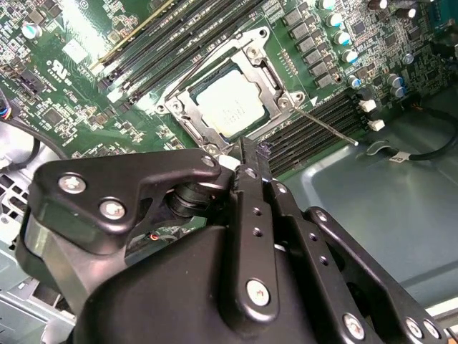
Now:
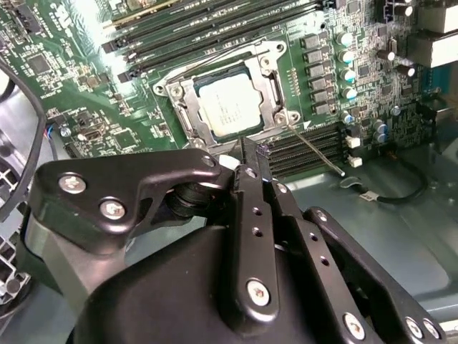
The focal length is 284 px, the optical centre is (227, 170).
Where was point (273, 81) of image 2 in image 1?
[265, 68]
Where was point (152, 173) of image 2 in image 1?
on the gripper
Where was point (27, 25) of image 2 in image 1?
[32, 86]
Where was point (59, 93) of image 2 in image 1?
[76, 137]
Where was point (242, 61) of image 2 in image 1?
[229, 59]
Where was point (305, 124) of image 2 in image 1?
[312, 101]
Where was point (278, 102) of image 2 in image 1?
[277, 88]
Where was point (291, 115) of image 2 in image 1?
[295, 96]
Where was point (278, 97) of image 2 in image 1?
[275, 82]
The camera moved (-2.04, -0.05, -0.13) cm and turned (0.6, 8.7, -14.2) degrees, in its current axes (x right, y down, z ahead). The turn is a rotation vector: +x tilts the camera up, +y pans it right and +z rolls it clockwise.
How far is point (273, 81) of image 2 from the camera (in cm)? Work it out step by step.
Match in image 1: (265, 68)
Lens distortion: small
With the camera's turn undone = (265, 68) rotated by (-0.6, -8.7, 14.2) degrees = (245, 80)
Disparity in x = 245 - 273 = -28 px
Pixels from centre = 245 - 227 = 18 px
Depth = (focal length * move right - pixels from centre * move ahead) / disparity = (284 * (-2.04) - 18 * (-0.13)) / (-28) = (-579.36 - (-2.34)) / (-28) = -577.02 / (-28) = 20.6 cm
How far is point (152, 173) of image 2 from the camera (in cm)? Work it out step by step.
Match in image 1: it moves with the camera, so can't triangulate
Depth by eye ~ 8.9 cm
